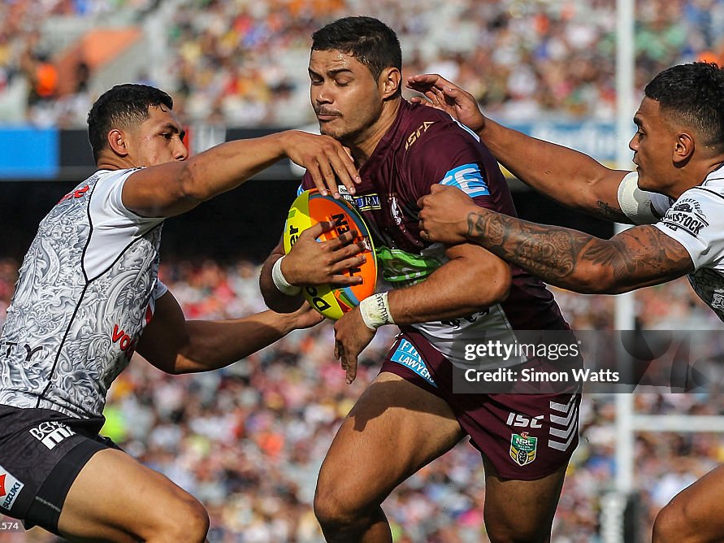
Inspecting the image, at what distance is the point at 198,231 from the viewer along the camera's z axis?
32.4 m

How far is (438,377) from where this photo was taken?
32.7ft

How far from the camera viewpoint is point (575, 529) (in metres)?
22.0

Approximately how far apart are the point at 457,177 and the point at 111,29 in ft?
80.7

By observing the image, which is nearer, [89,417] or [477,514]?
[89,417]

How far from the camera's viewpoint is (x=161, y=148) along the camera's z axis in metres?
9.90

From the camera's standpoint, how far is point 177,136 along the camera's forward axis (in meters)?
10.1

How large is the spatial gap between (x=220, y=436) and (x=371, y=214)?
15984mm

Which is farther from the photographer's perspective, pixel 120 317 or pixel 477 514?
pixel 477 514

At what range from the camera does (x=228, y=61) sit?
31.3m

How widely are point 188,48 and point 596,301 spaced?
8523mm

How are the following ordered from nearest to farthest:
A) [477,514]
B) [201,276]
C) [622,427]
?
[622,427] < [477,514] < [201,276]

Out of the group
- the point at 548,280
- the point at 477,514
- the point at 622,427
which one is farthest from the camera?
the point at 477,514

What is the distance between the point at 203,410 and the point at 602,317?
17.0 feet

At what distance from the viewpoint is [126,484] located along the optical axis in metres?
8.48

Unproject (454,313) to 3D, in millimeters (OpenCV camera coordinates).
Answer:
(376, 170, 8420)

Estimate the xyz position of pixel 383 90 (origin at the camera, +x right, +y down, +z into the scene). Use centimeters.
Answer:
(10, -82, 946)

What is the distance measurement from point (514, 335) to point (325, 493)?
120 centimetres

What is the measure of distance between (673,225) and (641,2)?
21.0 meters

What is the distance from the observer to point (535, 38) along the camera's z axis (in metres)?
30.0

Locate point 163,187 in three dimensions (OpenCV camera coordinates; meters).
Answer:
(-0.82, -0.35, 8.61)

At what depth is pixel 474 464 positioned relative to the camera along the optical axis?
23.4 metres

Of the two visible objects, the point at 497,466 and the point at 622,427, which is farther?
the point at 622,427
